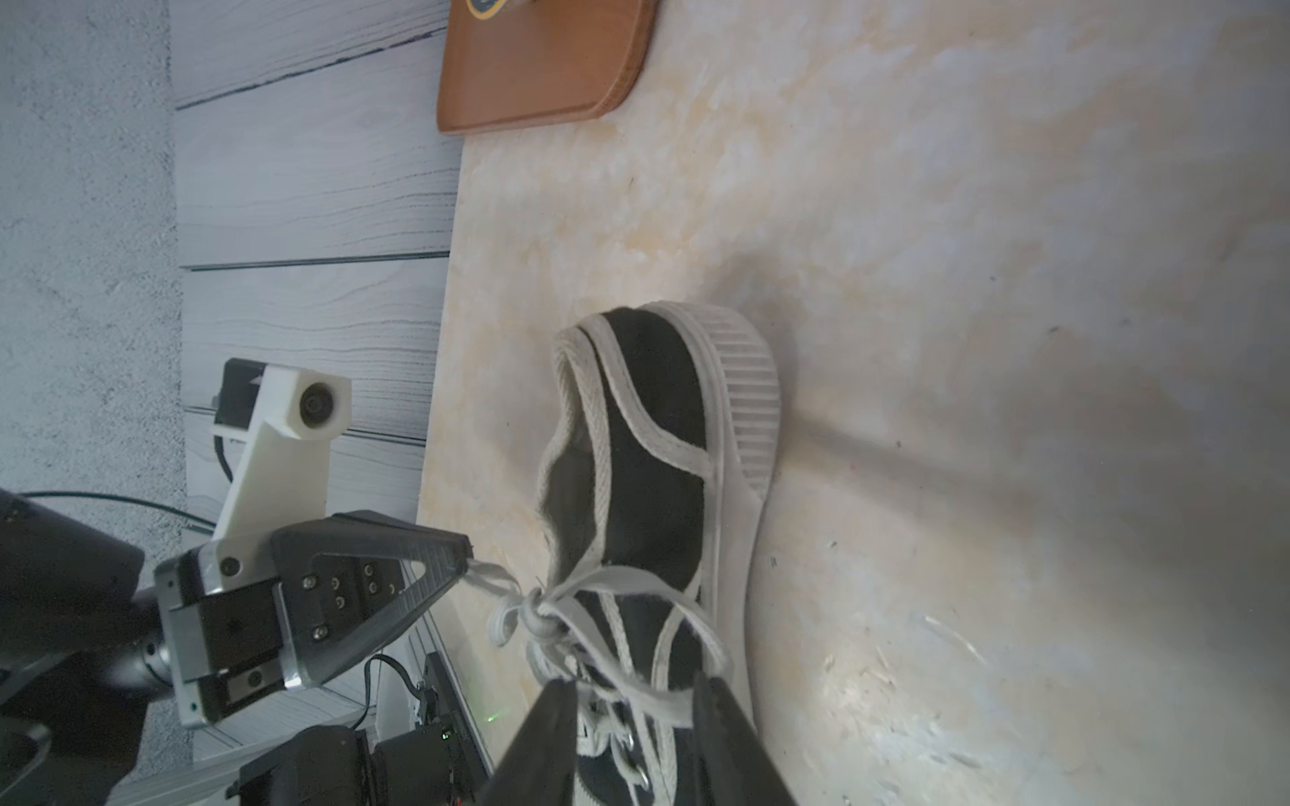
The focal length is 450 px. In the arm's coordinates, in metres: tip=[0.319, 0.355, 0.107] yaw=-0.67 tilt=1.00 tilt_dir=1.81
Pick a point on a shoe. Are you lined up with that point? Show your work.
Shoe: pixel (660, 451)
Where the gripper would land if it went straight down: (852, 605)
Offset right in the picture ≈ -0.029 m
Offset up in the picture ≈ 0.047 m
Picture right, in the arm's axes = (cos(yaw), sin(yaw)) = (cos(-0.67), sin(-0.67)) = (0.784, -0.621)
Picture up, in the arm's axes = (-sin(yaw), cos(yaw)) = (0.621, 0.784)
Move = offset right × picture right + offset up × picture up = -0.029 × (0.784, -0.621) + 0.047 × (0.621, 0.784) = (0.006, 0.055) m
Goal = tip + move = (0.319, 0.355) + (0.006, 0.055) = (0.325, 0.410) m
Distance to move = √(0.006² + 0.055²) = 0.055 m
Lined up (within 0.02 m)? 0.055 ≥ 0.02, so no
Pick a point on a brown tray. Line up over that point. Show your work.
Brown tray: pixel (539, 65)
Where the gripper would land if it went straight down: (852, 605)
Offset right in the picture ≈ -0.201 m
Offset up in the picture ≈ 0.308 m
Picture right, in the arm's axes = (cos(yaw), sin(yaw)) = (cos(-0.67), sin(-0.67)) = (0.784, -0.621)
Picture up, in the arm's axes = (-sin(yaw), cos(yaw)) = (0.621, 0.784)
Move = offset right × picture right + offset up × picture up = -0.201 × (0.784, -0.621) + 0.308 × (0.621, 0.784) = (0.034, 0.366) m
Goal = tip + move = (0.319, 0.355) + (0.034, 0.366) = (0.353, 0.721) m
Distance to move = √(0.034² + 0.366²) = 0.368 m
Lined up to begin with (within 0.02 m)? 0.368 ≥ 0.02, so no
